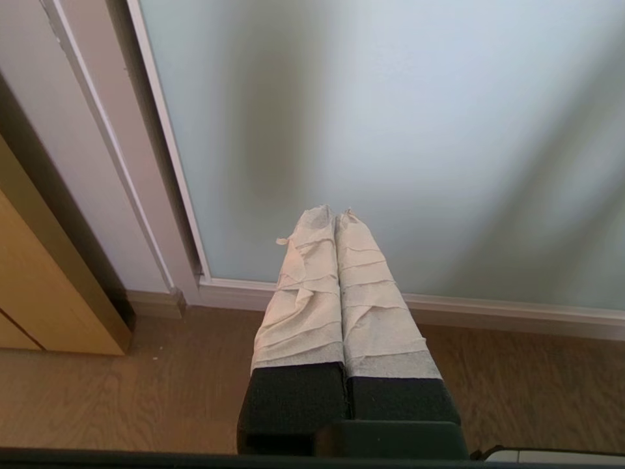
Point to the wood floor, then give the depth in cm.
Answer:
(35, 397), 72.6 cm

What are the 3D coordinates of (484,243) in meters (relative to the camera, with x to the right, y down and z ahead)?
(0.273, 0.015, 0.685)

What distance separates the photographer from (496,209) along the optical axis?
622mm

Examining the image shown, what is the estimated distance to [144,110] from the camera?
492mm

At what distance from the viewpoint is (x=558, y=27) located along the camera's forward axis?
0.418 metres

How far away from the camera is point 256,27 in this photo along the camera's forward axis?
1.390 feet

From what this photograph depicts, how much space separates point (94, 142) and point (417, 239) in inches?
19.09

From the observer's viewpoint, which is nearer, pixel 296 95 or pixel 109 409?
pixel 296 95

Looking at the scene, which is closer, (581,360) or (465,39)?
(465,39)

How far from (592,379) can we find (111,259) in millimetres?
907

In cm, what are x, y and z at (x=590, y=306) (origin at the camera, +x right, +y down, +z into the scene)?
(52.0, 13.5, 81.1)

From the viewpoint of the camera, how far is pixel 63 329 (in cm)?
67.8

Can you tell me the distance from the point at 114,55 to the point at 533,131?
0.479 metres

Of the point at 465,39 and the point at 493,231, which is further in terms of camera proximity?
the point at 493,231

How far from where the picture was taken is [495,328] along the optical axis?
865 mm

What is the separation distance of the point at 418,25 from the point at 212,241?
45.5cm

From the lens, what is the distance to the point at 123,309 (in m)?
0.808

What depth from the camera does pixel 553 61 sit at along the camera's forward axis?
445 millimetres
